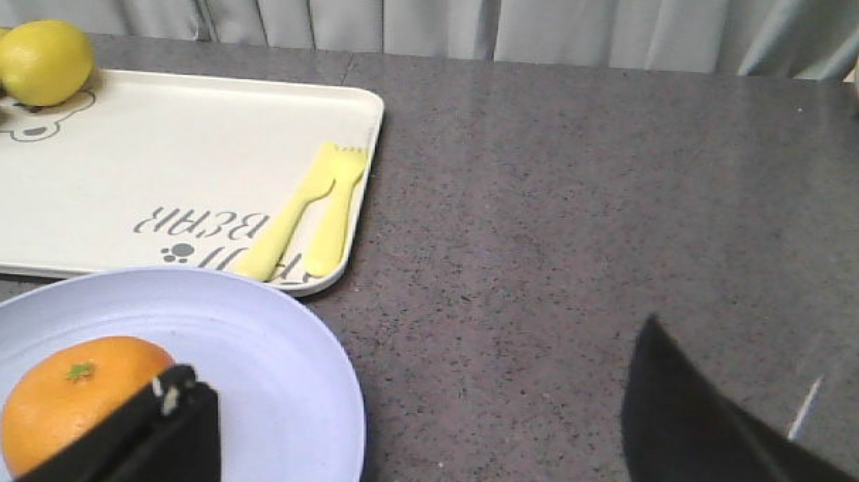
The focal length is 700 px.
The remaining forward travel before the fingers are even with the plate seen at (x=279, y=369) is 21 cm.
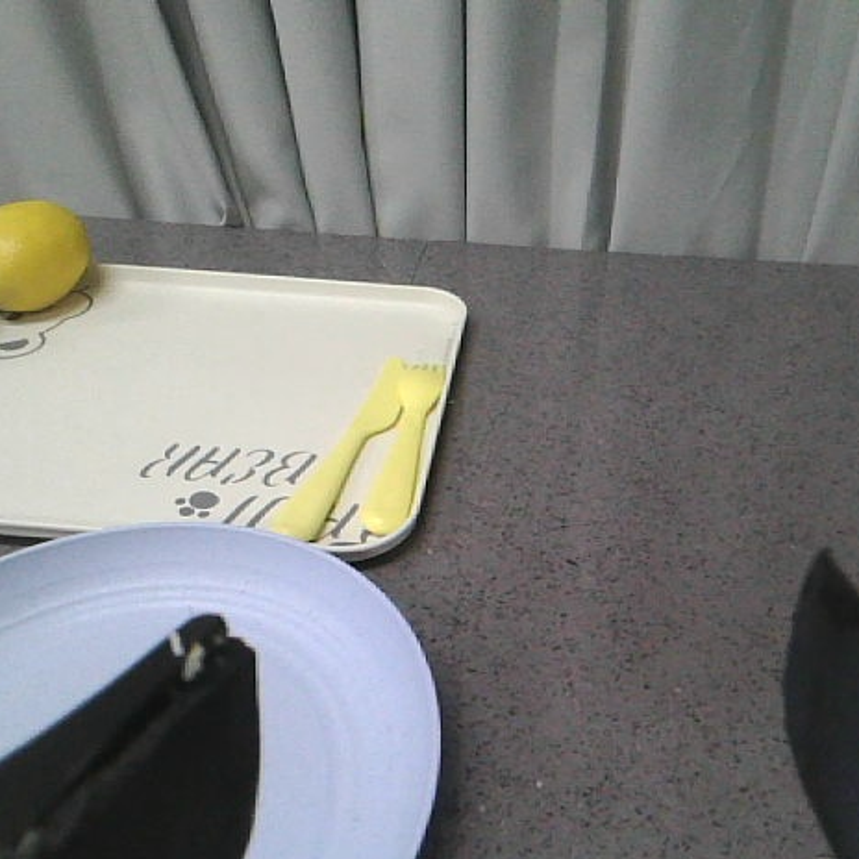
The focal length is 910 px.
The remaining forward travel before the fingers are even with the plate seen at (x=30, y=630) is 21 cm.
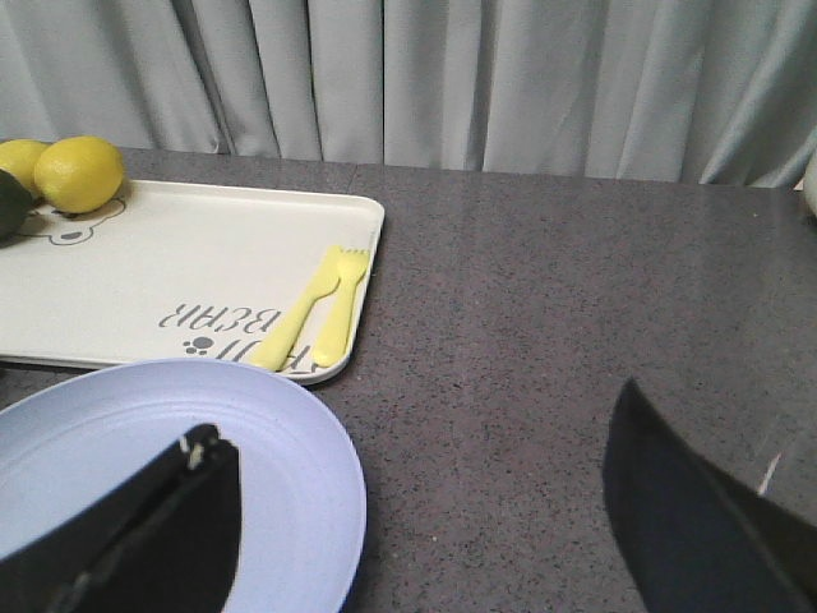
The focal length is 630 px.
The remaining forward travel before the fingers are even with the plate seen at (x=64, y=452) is 20 cm.
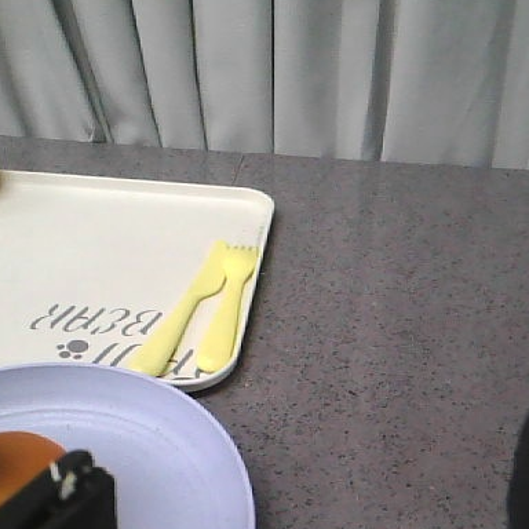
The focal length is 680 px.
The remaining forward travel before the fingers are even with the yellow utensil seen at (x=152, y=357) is 29 cm.
